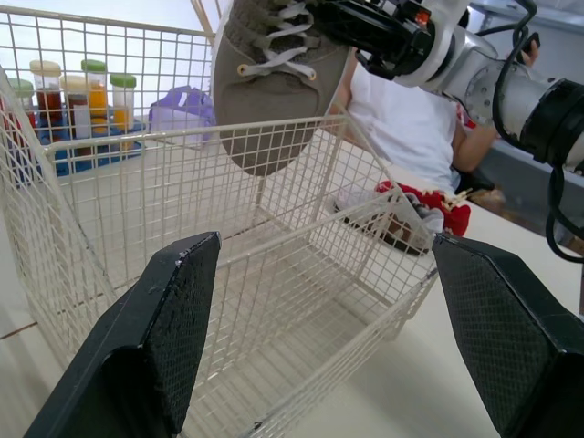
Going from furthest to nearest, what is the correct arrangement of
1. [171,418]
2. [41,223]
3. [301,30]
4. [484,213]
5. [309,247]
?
1. [484,213]
2. [309,247]
3. [301,30]
4. [41,223]
5. [171,418]

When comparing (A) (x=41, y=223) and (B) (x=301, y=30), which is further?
(B) (x=301, y=30)

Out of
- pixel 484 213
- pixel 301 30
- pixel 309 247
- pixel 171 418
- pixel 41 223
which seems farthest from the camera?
pixel 484 213

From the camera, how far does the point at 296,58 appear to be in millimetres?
269

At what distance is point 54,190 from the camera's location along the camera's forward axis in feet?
0.516

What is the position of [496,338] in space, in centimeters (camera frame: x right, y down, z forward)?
(4.0, 2.4, 7.0)

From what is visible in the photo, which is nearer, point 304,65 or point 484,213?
point 304,65

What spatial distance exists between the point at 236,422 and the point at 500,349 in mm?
242

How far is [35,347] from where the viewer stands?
27.4 cm

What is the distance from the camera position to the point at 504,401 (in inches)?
2.67

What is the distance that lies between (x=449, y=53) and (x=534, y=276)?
0.960ft

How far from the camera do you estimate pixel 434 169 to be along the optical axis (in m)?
1.001

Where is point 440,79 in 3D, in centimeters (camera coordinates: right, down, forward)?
(13.1, -12.2, 32.0)

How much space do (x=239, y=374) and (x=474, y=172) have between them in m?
0.992

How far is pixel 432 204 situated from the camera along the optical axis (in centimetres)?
55.8

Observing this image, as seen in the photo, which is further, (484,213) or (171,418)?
(484,213)

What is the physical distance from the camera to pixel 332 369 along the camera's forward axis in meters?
0.216

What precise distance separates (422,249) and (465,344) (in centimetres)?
42.5

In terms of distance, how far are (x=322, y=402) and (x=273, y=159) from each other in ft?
0.694

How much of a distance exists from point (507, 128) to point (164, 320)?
323 millimetres

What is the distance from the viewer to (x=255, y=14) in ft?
0.809

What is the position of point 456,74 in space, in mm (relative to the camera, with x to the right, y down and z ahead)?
(144, -125, 314)

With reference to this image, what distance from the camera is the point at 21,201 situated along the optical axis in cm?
21.1
